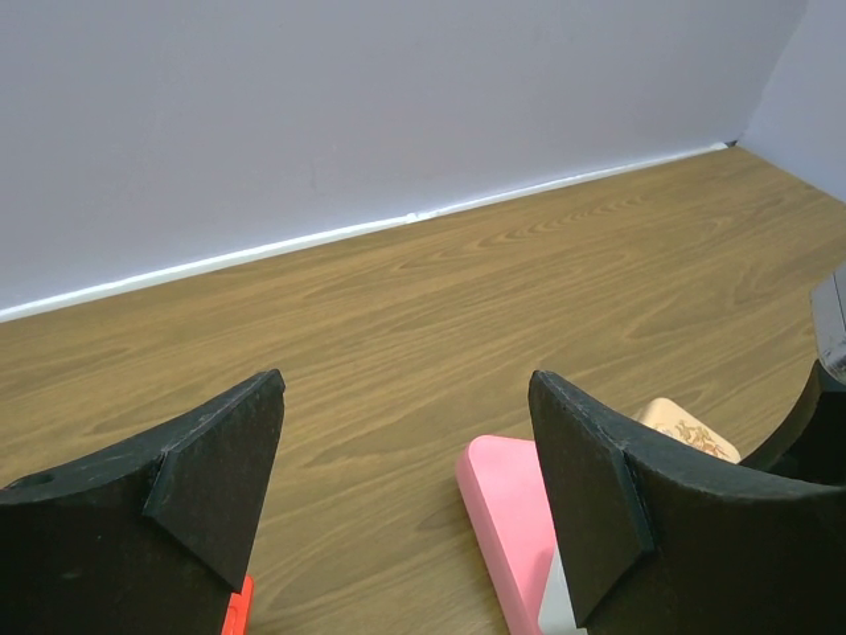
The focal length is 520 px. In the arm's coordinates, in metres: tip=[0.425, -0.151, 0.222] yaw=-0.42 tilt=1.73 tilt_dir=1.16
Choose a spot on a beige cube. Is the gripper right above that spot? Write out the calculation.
Beige cube: at (662, 413)
Spot straight below the gripper: (398, 628)
Gap right in the picture ≈ 0.141 m
Gap up in the picture ≈ 0.079 m
Picture right, in the arm's axes = (cos(yaw), sin(yaw)) = (cos(-0.42), sin(-0.42)) = (0.913, -0.408)
Picture up, in the arm's axes = (-sin(yaw), cos(yaw)) = (0.408, 0.913)
Move = gap right × picture right + gap up × picture up = 0.141 × (0.913, -0.408) + 0.079 × (0.408, 0.913) = (0.161, 0.015) m
Target = tip + move = (0.425, -0.151) + (0.161, 0.015) = (0.586, -0.136) m
Distance to move = √(0.161² + 0.015²) = 0.162 m
Lined up (within 0.02 m)? 0.162 ≥ 0.02, so no
